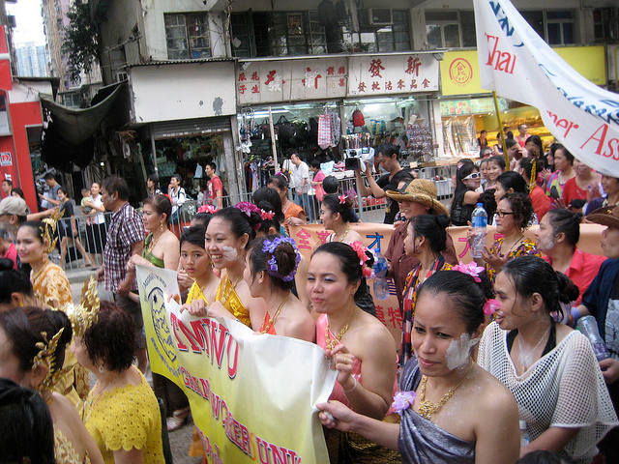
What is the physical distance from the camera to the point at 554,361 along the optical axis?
251 cm

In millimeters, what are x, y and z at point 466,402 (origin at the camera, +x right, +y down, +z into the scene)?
(582, 632, 2088)

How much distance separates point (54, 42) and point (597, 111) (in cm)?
3638

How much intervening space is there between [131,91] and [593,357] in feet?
47.8

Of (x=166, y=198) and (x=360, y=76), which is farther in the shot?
(x=360, y=76)

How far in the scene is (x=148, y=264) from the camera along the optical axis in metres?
4.95

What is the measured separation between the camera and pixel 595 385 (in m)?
2.48

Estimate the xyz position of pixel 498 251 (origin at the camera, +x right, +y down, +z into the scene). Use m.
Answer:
(1.53, 0.16, 4.55)

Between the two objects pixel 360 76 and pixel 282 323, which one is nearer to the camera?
pixel 282 323

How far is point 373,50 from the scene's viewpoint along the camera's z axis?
18.2 m

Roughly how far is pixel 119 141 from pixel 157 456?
51.5ft

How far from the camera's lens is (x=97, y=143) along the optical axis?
19.1 m

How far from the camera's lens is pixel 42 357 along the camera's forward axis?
231 centimetres

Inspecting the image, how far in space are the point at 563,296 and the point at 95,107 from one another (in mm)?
14055

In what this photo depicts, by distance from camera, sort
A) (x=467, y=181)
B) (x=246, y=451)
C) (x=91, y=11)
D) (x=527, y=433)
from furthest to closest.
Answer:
(x=91, y=11), (x=467, y=181), (x=246, y=451), (x=527, y=433)

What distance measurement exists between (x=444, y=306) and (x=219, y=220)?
229 cm

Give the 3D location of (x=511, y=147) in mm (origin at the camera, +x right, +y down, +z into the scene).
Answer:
(4147, -1740, 11602)

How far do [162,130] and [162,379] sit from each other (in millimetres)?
11799

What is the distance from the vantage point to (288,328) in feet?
10.4

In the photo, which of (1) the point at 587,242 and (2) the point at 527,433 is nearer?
(2) the point at 527,433

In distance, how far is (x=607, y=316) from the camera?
325 centimetres

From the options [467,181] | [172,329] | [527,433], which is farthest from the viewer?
[467,181]

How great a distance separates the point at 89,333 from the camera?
9.23ft
